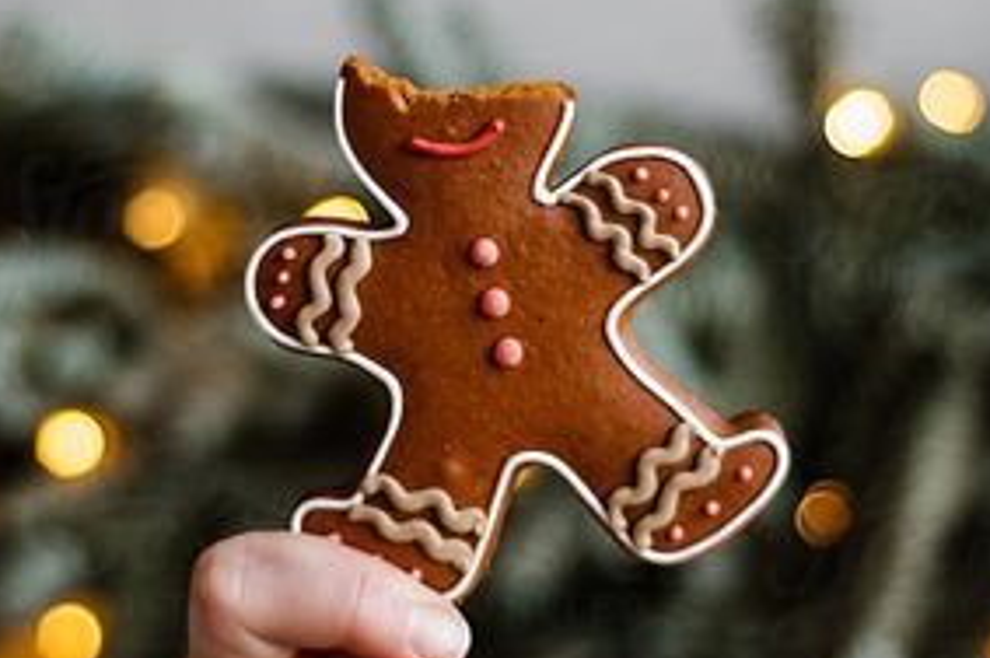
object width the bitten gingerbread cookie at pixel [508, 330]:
9.4 cm
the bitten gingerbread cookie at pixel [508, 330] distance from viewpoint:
68.4 cm
